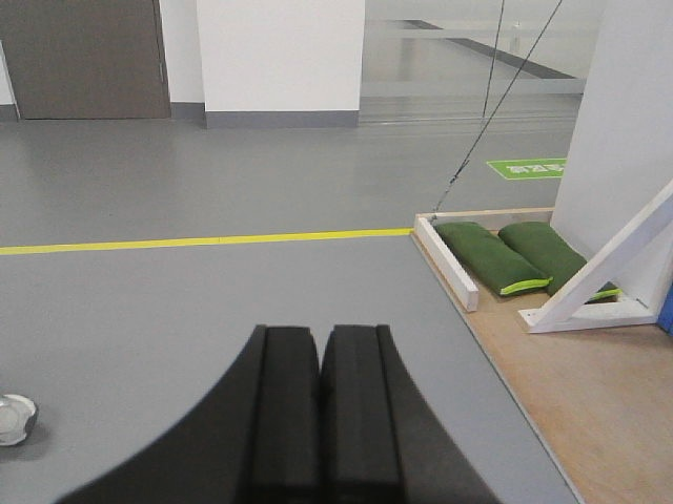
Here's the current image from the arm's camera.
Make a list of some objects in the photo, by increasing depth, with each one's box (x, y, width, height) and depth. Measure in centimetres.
1. brown wooden board: [465, 290, 208, 214], 126.8 cm
2. white wooden frame: [413, 180, 260, 153], 146.3 cm
3. blue box: [657, 287, 16, 47], 149.9 cm
4. green sandbag: [435, 222, 115, 74], 163.8 cm
5. green sandbag: [498, 222, 122, 78], 180.7 cm
6. green floor sign: [487, 159, 80, 22], 271.2 cm

